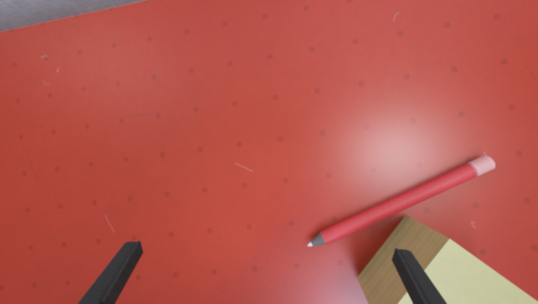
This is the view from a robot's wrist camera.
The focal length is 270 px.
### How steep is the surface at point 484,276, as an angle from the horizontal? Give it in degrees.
0

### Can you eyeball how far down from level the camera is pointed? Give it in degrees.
82

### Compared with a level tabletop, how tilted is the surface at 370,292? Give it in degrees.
90

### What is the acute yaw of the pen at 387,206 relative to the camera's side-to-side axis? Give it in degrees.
27

